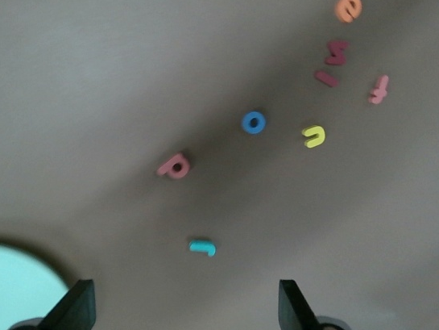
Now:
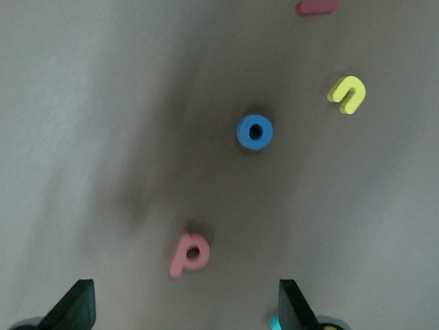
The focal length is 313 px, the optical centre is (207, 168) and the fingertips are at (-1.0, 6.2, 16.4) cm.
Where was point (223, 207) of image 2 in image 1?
[210, 153]
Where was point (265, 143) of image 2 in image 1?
[257, 131]
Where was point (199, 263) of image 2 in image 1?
[177, 175]
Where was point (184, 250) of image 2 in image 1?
[173, 162]
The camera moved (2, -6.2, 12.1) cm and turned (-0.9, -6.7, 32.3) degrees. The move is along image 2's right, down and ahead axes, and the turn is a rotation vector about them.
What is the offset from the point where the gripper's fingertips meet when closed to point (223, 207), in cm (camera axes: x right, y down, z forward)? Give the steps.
In image 1: (210, 153)
Lens distortion: small
Without the rotation = (210, 153) rotated by (0.9, 6.7, -32.3) degrees = (235, 139)
Shift in y = 139 - 207 = -68 px
Pixels from centre = 139 - 168 = -29 px
Depth = (focal length · move down - pixels from centre · move ahead) / shift = (313 · (-6.2) - (-29) · 12.1) / (-68) = (-1940.6 - (-350.9)) / (-68) = -1589.7 / (-68) = 23.4 cm
Right of the camera = (x - centre x) · depth / focal length = (223 - 207) · 23.4 / 313 = 1.2 cm
Down from the camera = (y - centre y) · depth / focal length = (207 - 168) · 23.4 / 313 = 2.9 cm
From the fingertips = (right, down, depth) - fingertips = (1.2, 2.9, 23.4) - (-1.0, 6.2, 16.4) = (2.2, -3.3, 7.0) cm
If I closed now, would that point be between the fingertips? no
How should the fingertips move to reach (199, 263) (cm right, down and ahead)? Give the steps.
In image 1: (177, 175)
Lens distortion: small
Without the rotation = (177, 175) rotated by (0.9, 6.7, -32.3) degrees = (219, 175)
Shift in y = 175 - 263 = -88 px
Pixels from centre = 175 - 168 = 7 px
Depth = (focal length · move down - pixels from centre · move ahead) / shift = (313 · (-6.2) - 7 · 12.1) / (-88) = (-1940.6 - 84.7) / (-88) = -2025.3 / (-88) = 23.0 cm
Right of the camera = (x - centre x) · depth / focal length = (199 - 207) · 23.0 / 313 = -0.6 cm
Down from the camera = (y - centre y) · depth / focal length = (263 - 168) · 23.0 / 313 = 7.0 cm
From the fingertips = (right, down, depth) - fingertips = (-0.6, 7.0, 23.0) - (-1.0, 6.2, 16.4) = (0.4, 0.8, 6.6) cm
If I closed now, would that point be between the fingertips? no
